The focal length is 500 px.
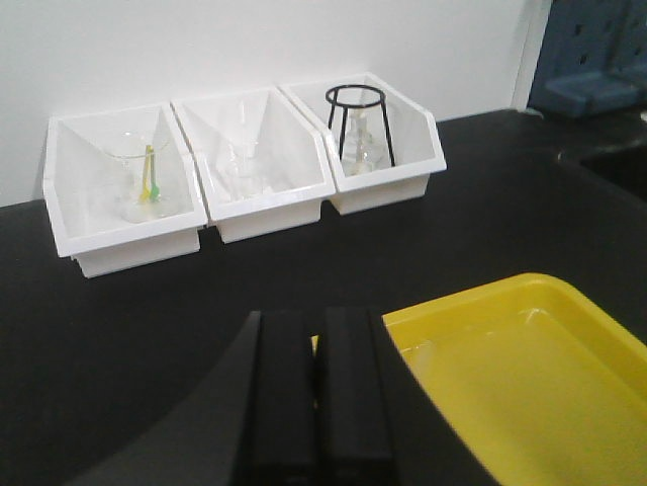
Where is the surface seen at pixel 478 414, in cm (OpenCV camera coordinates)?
(13.8, 16.2, 42.1)

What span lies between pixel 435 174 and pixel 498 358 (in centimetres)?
34.4

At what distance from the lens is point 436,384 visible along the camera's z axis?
1.461ft

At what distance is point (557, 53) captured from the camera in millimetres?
888

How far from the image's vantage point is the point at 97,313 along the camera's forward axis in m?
0.524

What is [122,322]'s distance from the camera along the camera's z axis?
0.514 meters

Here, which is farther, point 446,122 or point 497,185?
point 446,122

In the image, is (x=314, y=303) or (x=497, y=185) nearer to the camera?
(x=314, y=303)

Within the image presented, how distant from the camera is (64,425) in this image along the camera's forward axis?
421 millimetres

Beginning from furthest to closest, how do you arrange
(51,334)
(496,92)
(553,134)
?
(496,92), (553,134), (51,334)

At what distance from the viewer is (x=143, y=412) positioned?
1.411 ft

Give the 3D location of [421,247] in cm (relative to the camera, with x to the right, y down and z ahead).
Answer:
(13.0, 3.2, 60.3)

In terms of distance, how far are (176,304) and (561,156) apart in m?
0.621

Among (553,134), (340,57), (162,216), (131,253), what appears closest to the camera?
(131,253)

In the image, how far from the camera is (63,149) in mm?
613

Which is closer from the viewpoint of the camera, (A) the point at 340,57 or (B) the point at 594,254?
(B) the point at 594,254

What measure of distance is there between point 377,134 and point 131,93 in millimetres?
343

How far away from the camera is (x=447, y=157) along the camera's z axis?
2.593ft

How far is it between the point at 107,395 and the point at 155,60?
0.431 m

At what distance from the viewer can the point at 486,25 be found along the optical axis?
83.4cm

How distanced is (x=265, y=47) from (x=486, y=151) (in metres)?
0.383

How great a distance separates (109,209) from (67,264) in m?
0.103

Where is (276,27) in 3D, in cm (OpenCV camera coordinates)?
(-5.2, -27.1, 70.4)
